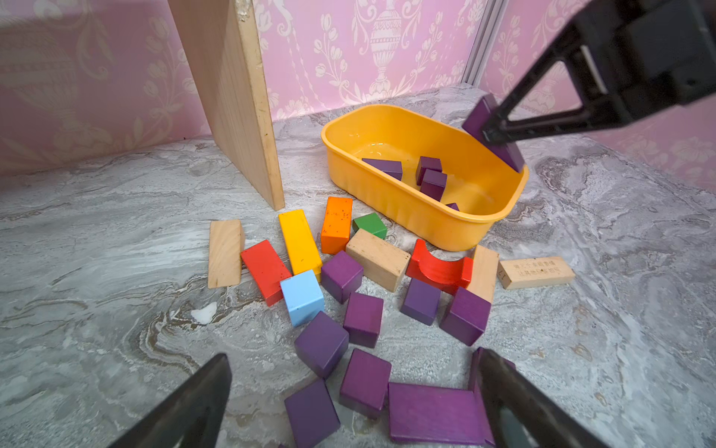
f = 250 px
Would you say the spot at x=108, y=18 sits under 25 centimeters away from the camera? Return a boolean.
Answer: false
Would you say the spot at x=350, y=194 sits under 20 centimeters away from the camera? Return a boolean.
Answer: false
Would you say the spot at x=424, y=83 sits under 200 centimeters away from the camera? Return a boolean.
Answer: true
Would you say the spot at x=601, y=85 sits under 29 centimeters away from the camera? Return a boolean.
Answer: true
Would you say the spot at x=372, y=432 sits under 40 centimeters away from the camera? Return a boolean.
Answer: true
Would you say the spot at x=566, y=297 sits under 20 centimeters away from the camera? Return a boolean.
Answer: false
